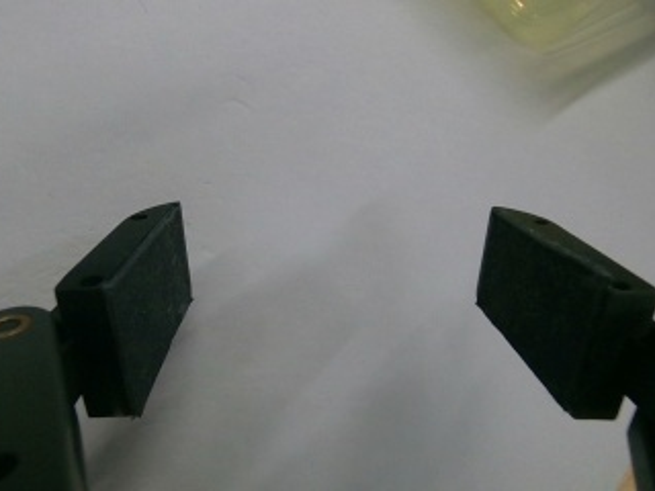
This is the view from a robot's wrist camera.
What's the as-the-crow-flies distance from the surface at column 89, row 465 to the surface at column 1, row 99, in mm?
102 millimetres
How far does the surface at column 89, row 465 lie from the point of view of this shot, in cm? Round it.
9 centimetres
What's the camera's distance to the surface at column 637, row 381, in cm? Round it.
7 centimetres
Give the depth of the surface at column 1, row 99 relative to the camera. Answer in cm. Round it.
12 centimetres
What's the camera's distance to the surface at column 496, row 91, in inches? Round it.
8 inches
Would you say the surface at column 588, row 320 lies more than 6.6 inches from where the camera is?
No
